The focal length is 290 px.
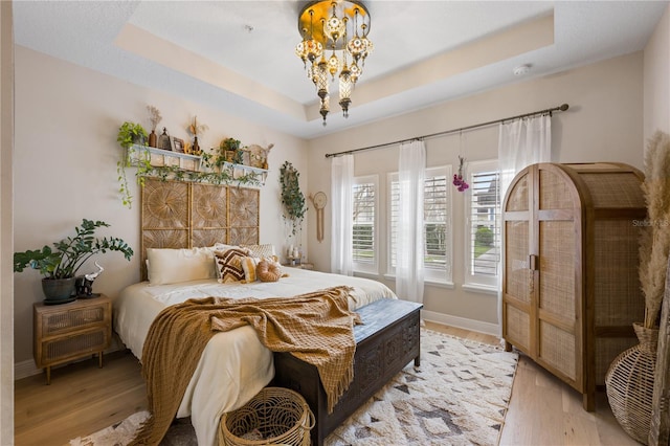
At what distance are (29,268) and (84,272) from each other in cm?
38

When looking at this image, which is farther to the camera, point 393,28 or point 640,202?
point 393,28

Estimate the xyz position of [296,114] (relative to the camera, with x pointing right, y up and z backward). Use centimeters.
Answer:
(-55, 156, -412)

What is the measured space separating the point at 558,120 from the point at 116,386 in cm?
475

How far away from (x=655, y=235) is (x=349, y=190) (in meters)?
3.32

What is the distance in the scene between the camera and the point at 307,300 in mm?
2266

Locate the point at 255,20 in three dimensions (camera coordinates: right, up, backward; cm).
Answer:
(-69, 177, -250)

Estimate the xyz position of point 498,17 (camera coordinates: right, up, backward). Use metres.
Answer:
(1.41, 1.77, -2.46)

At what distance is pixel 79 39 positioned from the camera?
2402 mm

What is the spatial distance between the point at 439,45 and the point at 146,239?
12.3ft

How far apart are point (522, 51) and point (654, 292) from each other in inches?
85.4

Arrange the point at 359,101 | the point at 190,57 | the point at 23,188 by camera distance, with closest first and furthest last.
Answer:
the point at 23,188, the point at 190,57, the point at 359,101

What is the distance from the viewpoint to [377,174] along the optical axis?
14.1 feet

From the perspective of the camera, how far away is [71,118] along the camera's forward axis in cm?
273

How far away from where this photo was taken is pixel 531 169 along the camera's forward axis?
8.34ft

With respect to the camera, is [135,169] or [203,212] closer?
[135,169]

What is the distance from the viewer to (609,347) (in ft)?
6.65

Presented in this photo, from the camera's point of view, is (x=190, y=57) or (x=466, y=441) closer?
(x=466, y=441)

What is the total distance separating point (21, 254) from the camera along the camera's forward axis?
7.22 ft

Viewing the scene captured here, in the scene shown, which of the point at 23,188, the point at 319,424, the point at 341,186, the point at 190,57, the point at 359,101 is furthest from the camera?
the point at 341,186

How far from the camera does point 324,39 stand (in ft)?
8.13

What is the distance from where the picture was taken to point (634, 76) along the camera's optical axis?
2564 millimetres

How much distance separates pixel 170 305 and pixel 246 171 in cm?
239
